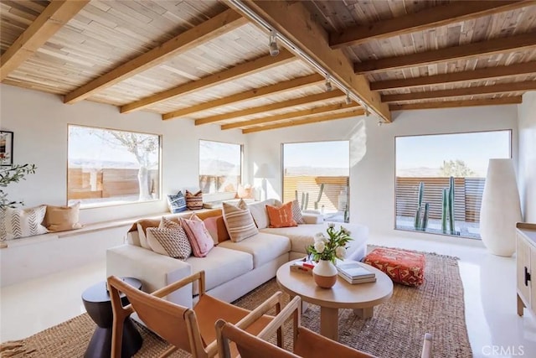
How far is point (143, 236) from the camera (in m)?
2.71
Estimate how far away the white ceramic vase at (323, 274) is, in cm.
206.1
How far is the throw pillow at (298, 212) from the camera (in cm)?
433.2
